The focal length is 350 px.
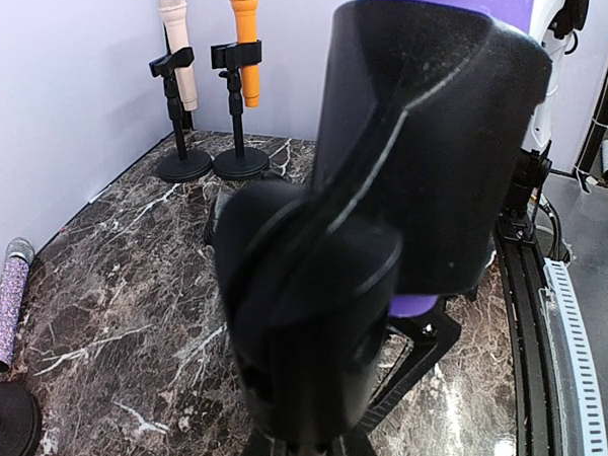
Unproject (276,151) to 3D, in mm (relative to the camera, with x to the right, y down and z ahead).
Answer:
(-57, -158, 706)

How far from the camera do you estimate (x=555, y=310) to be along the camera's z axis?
378 mm

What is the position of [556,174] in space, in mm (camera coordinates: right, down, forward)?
(597, -126, 666)

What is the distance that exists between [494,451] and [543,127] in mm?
416

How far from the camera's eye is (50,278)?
423 mm

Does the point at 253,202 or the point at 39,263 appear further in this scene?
the point at 39,263

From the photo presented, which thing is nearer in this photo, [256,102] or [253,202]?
[253,202]

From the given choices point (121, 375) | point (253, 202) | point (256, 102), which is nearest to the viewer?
point (253, 202)

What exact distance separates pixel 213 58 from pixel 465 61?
0.552m

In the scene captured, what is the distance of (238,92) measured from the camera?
56.6cm

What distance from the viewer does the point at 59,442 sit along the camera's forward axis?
24.8cm

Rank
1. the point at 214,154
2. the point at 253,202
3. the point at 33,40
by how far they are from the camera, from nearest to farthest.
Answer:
the point at 253,202 → the point at 33,40 → the point at 214,154

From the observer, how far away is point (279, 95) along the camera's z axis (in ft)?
2.556

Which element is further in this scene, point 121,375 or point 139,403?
point 121,375

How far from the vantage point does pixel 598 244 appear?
18.92 inches

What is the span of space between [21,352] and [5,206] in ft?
0.777

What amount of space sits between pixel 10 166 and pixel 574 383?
83.3cm

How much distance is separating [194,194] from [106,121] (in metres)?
0.258

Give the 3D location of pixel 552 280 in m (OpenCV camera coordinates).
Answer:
(0.368, 0.077, 0.420)

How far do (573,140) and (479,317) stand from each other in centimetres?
58.5

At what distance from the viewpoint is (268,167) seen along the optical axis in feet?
2.139

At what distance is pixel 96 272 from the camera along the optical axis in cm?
43.8

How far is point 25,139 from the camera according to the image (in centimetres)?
42.3
